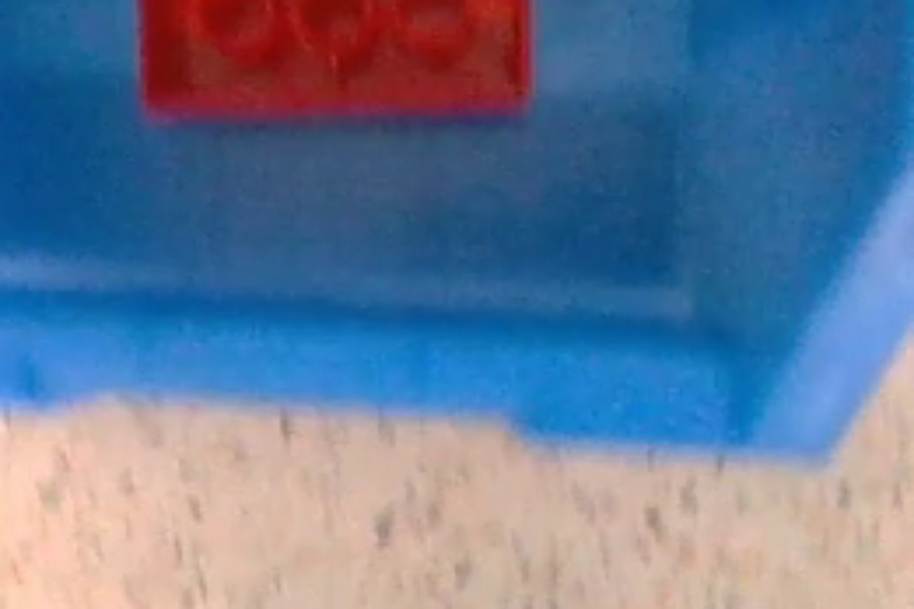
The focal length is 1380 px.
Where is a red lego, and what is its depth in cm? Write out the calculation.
Position in the image: (309, 15)
Edges: (143, 21), (531, 6)
Apparent size = sqrt((531 - 143)^2 + (21 - 6)^2) = 388 px
Real size ≈ 6.3 cm
Depth = focal length * real size / apparent size = 1380 * 6.3 / 388 = 22.4 cm
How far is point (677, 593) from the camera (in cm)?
24.3
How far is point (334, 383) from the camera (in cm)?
19.5
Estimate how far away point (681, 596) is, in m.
0.242
